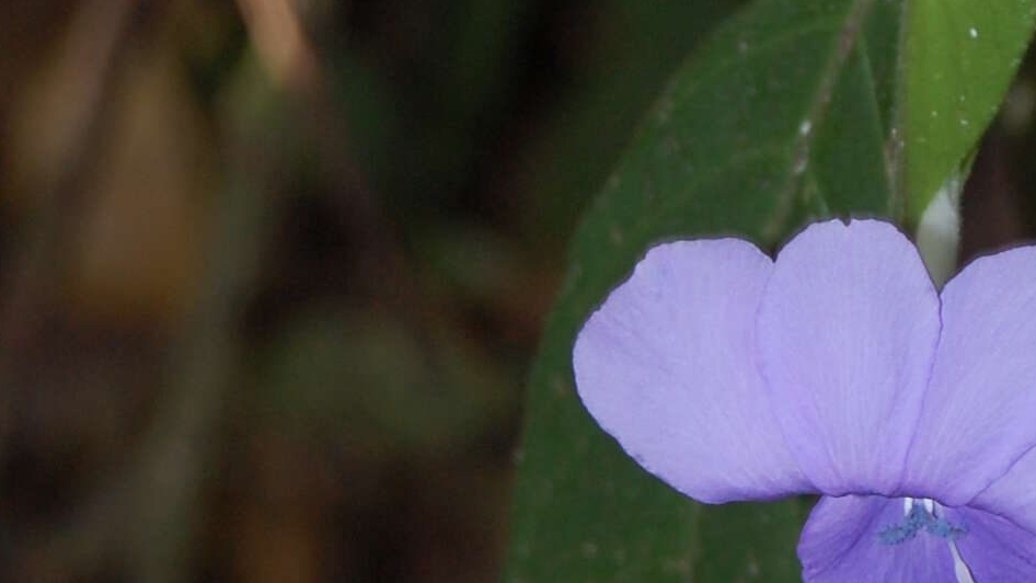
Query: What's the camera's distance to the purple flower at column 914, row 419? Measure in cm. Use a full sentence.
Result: The range from the camera to the purple flower at column 914, row 419 is 19.7 cm.
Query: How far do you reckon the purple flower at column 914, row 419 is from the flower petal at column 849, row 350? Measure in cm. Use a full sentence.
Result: A string stretched from the purple flower at column 914, row 419 to the flower petal at column 849, row 350 would measure 0.5 cm.
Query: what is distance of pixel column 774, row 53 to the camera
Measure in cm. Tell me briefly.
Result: The depth of pixel column 774, row 53 is 21.4 cm.
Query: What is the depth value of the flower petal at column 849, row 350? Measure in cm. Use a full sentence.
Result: From where the picture was taken, the flower petal at column 849, row 350 is about 19.7 cm away.
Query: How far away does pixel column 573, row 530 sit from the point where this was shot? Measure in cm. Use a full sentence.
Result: In camera coordinates, pixel column 573, row 530 has a depth of 21.7 cm.
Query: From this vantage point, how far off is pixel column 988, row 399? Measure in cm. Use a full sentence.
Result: The estimated depth of pixel column 988, row 399 from the camera is 19.6 cm.
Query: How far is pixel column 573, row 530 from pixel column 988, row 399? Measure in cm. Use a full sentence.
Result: As the crow flies, pixel column 573, row 530 to pixel column 988, row 399 is 3.4 cm.
